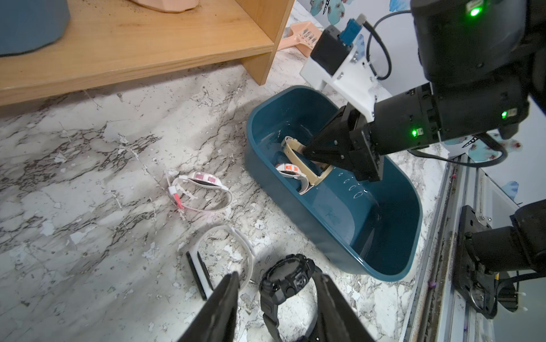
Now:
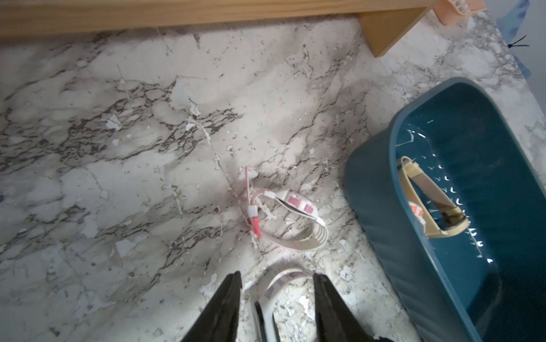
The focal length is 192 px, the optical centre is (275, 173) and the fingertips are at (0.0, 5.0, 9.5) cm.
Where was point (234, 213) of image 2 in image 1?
[163, 200]
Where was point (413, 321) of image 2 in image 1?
[319, 248]
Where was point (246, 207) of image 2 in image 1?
[172, 194]
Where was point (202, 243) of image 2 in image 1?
[140, 224]
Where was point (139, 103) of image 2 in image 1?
[79, 143]
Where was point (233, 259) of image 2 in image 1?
[167, 230]
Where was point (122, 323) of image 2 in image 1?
[81, 288]
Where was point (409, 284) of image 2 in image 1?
[305, 224]
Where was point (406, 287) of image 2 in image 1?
[304, 227]
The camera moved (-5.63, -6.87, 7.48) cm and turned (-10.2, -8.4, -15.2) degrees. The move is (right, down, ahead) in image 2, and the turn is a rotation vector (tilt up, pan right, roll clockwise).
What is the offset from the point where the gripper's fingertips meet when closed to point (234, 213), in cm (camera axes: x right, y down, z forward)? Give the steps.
Match in image 1: (163, 200)
Lens distortion: small
Corrected for the turn = (163, 200) rotated by (10.2, 8.4, 15.2) degrees = (199, 141)
Disparity in y = 141 − 213 = -72 px
Pixels from centre = 141 − 173 = -32 px
Depth = (focal length × move down − pixels from centre × move ahead) / disparity = (192 × (-6.87) − (-32) × 7.48) / (-72) = (-1319.04 − (-239.36)) / (-72) = -1079.68 / (-72) = 15.0 cm
Right of the camera ≈ -3.2 cm
Down from the camera ≈ 2.9 cm
From the fingertips = (right, down, depth) − fingertips = (-3.2, 2.9, 15.0) − (0.0, 5.0, 9.5) = (-3.2, -2.1, 5.5) cm
Is that point where the fingertips would close? no
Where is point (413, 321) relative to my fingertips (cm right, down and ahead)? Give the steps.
Match in image 1: (319, 248)
Lens distortion: small
Corrected for the turn = (319, 248) rotated by (10.2, 8.4, 15.2) degrees = (329, 225)
Disparity in y = 225 − 321 = -96 px
Pixels from centre = 225 − 173 = 52 px
Depth = (focal length × move down − pixels from centre × move ahead) / disparity = (192 × (-6.87) − 52 × 7.48) / (-96) = (-1319.04 − 388.96) / (-96) = -1708 / (-96) = 17.8 cm
Right of the camera ≈ 12.9 cm
Down from the camera ≈ 12.9 cm
From the fingertips = (right, down, depth) − fingertips = (12.9, 12.9, 17.8) − (0.0, 5.0, 9.5) = (12.9, 7.9, 8.3) cm
Is that point where the fingertips would close? no
